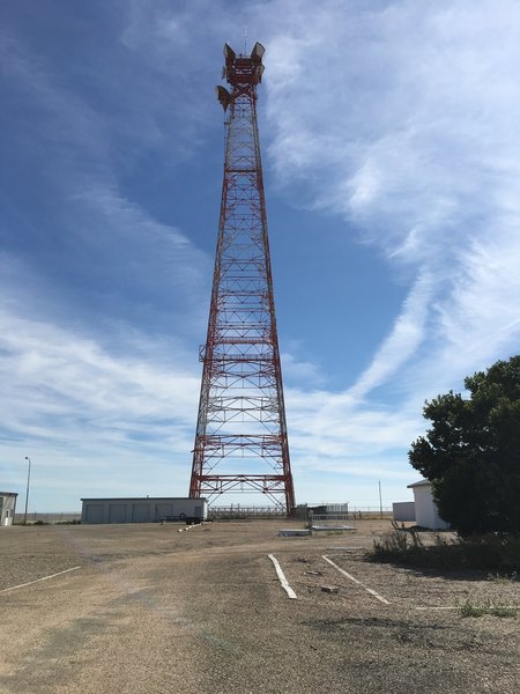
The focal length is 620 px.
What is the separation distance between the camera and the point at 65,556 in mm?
24547

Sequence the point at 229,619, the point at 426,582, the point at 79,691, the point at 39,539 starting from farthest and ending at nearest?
the point at 39,539, the point at 426,582, the point at 229,619, the point at 79,691

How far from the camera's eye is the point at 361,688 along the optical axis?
21.1 ft

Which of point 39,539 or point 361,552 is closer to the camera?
point 361,552

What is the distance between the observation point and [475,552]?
19.0 metres

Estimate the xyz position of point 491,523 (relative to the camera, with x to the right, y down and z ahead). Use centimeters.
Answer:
(799, 608, 2139)

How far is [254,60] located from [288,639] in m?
65.3

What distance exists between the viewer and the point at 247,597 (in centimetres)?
1286

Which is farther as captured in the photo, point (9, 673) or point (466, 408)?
point (466, 408)

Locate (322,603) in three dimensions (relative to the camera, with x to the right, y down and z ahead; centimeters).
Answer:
(122, 495, 1199)

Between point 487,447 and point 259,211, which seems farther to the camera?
point 259,211

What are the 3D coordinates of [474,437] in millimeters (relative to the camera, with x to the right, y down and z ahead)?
(7785, 3294, 22531)

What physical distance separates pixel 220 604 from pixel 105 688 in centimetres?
561

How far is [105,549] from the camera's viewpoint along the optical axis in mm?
27938

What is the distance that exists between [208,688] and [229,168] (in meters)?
60.8

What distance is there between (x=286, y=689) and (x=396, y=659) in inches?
69.0

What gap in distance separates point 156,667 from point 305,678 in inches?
71.0

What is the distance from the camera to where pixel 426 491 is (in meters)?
45.3

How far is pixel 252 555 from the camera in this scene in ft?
77.8

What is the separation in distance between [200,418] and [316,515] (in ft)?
47.4

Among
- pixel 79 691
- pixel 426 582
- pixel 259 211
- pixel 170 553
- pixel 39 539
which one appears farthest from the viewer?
pixel 259 211

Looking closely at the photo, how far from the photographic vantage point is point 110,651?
8.23 m

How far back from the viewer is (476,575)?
17.0 m
